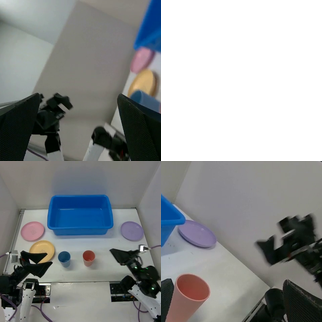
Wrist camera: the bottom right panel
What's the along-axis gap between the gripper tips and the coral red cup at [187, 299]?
0.116 m

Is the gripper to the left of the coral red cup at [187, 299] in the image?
no

